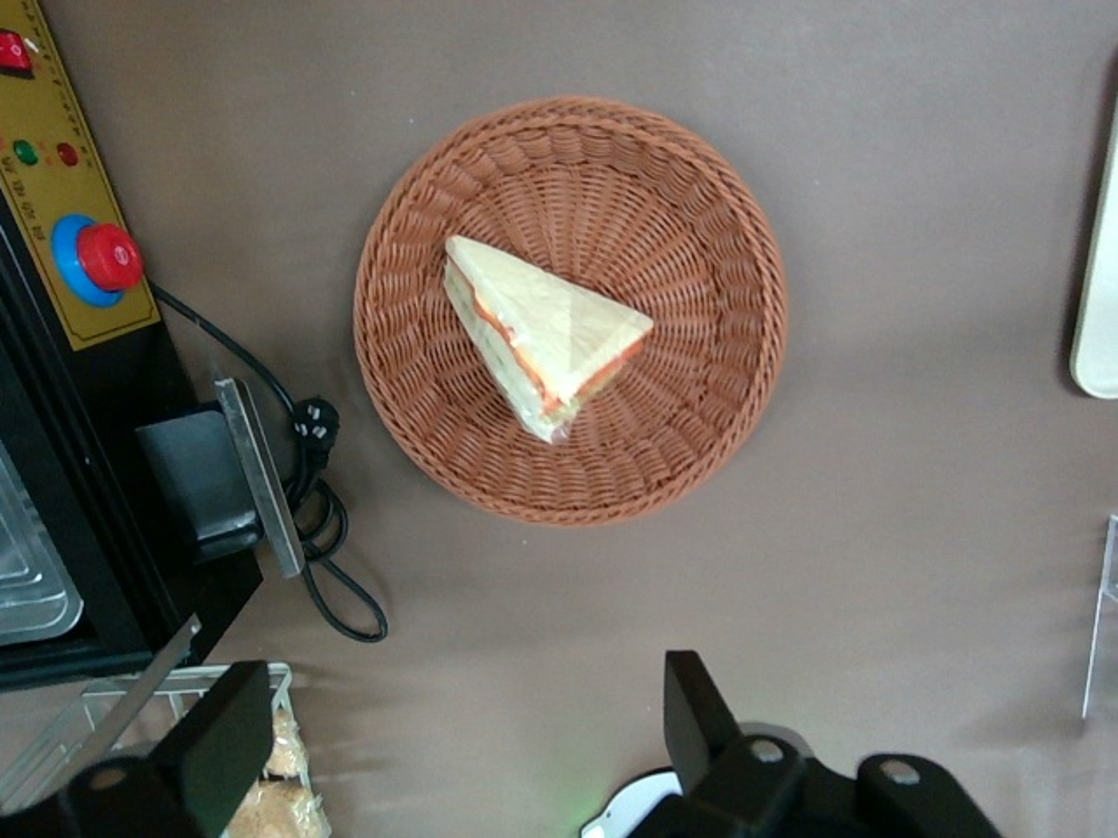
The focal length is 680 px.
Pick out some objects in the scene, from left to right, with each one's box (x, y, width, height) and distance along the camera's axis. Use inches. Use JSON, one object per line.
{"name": "clear plastic container", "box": [0, 443, 84, 203], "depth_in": 18.1}
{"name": "wrapped bread", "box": [266, 707, 41, 72], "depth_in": 24.9}
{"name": "brown wicker basket", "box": [355, 98, 431, 427], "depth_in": 18.6}
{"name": "wrapped bread", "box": [444, 236, 209, 206], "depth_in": 16.2}

